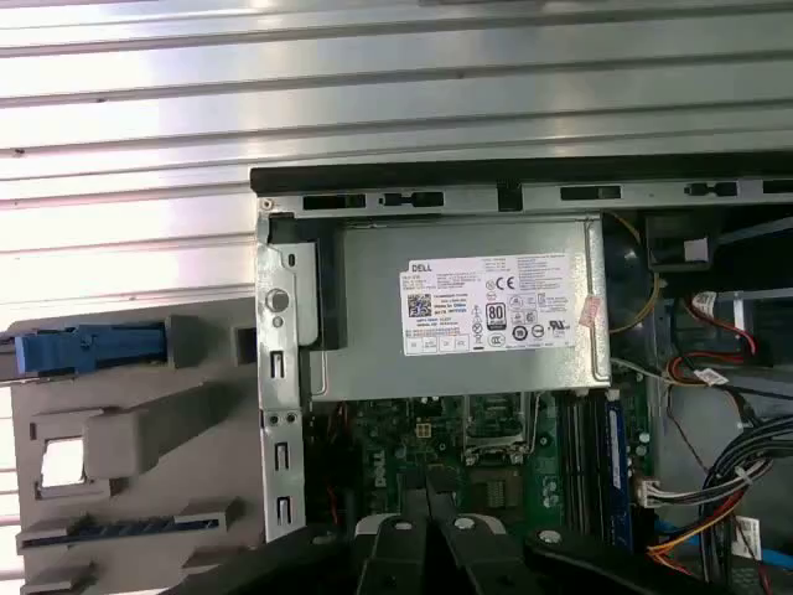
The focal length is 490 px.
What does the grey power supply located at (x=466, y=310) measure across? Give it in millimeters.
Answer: 78 mm
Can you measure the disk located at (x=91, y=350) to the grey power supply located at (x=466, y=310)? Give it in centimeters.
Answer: 19 cm
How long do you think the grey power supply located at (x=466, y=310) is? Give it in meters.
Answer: 0.12 m
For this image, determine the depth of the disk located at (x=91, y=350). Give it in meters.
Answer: 0.25 m
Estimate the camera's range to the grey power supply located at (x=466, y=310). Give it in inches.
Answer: 9 in
